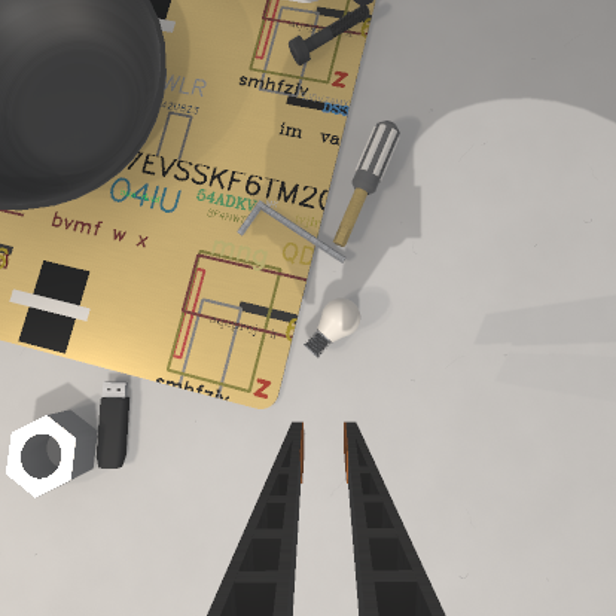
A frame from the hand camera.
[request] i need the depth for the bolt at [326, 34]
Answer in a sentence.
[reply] From where the picture was taken, the bolt at [326, 34] is about 25.2 centimeters away.
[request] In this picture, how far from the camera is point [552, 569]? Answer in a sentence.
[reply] The distance from the camera to point [552, 569] comes out to 22.6 centimeters.
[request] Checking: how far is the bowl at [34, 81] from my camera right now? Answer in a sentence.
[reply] The scene depth at the bowl at [34, 81] is 27.9 centimeters.
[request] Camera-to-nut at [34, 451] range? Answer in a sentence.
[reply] From the look of it, the nut at [34, 451] is 25.4 centimeters from the camera.
